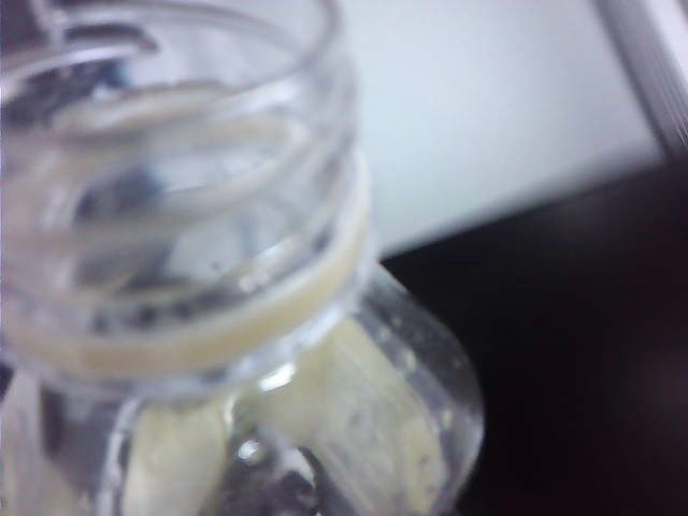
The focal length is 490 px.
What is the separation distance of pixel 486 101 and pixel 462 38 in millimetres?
48

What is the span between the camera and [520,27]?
1.057 feet

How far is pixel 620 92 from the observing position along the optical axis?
300 millimetres

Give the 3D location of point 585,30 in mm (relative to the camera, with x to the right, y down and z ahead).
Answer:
(148, -143, 310)

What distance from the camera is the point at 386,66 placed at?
1.130ft

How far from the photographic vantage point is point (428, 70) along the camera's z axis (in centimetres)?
33.7

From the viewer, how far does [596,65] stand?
30.6cm

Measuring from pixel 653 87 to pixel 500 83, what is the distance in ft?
0.289

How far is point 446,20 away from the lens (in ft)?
1.104

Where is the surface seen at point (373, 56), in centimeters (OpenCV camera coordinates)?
(1.7, -14.1, 34.7)

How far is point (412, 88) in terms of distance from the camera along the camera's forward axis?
1.110ft

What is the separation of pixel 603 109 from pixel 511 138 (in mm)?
56

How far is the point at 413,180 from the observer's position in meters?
0.331

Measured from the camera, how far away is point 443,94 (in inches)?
13.08

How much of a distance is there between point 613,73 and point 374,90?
0.151 meters

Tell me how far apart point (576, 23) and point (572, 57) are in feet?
0.075

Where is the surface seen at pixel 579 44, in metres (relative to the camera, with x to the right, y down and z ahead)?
(0.145, -0.134, 0.310)

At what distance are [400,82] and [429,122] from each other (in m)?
0.036
